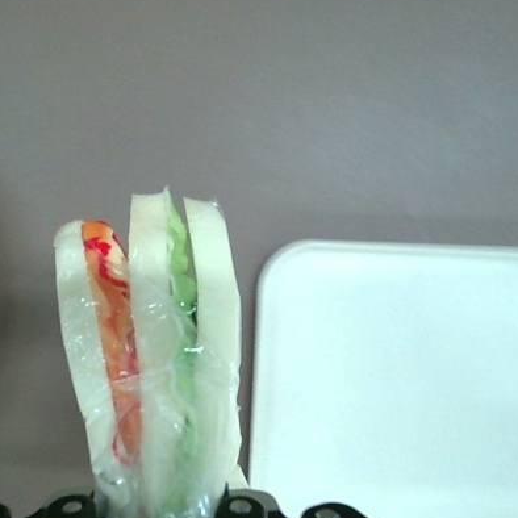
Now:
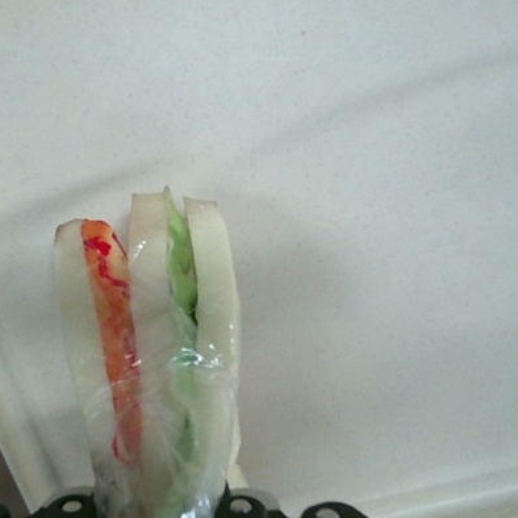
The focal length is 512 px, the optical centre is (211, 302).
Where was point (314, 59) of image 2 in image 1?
[494, 349]
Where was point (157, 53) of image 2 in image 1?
[422, 320]
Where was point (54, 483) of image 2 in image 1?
hidden
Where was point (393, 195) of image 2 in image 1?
[508, 424]
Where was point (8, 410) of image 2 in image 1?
[259, 467]
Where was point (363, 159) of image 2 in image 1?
[500, 402]
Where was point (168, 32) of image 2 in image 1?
[431, 313]
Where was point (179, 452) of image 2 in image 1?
moved
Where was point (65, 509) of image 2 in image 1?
on the gripper
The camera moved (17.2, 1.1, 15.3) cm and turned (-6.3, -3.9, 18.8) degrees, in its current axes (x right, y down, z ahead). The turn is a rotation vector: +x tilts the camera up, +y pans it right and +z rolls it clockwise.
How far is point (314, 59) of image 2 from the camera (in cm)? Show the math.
Same point in image 1: (494, 349)
Lens distortion: small
Without the rotation = (494, 349) rotated by (6.3, 3.9, -18.8) degrees = (533, 190)
Parallax in x = 533 − 314 = 219 px
Pixels from centre = 533 − 211 = 322 px
Depth = (focal length × move right − pixels from centre × move ahead) ÷ parallax = (512 × 17.2 − 322 × 15.3) ÷ 219 = (8806.4 − 4926.6) ÷ 219 = 3879.8 ÷ 219 = 17.7 cm
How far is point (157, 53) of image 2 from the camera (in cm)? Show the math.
Same point in image 1: (422, 320)
Lens distortion: small
Without the rotation = (422, 320) rotated by (6.3, 3.9, -18.8) degrees = (451, 187)
Parallax in x = 451 − 157 = 294 px
Pixels from centre = 451 − 211 = 240 px
Depth = (focal length × move right − pixels from centre × move ahead) ÷ parallax = (512 × 17.2 − 240 × 15.3) ÷ 294 = (8806.4 − 3672) ÷ 294 = 5134.4 ÷ 294 = 17.5 cm
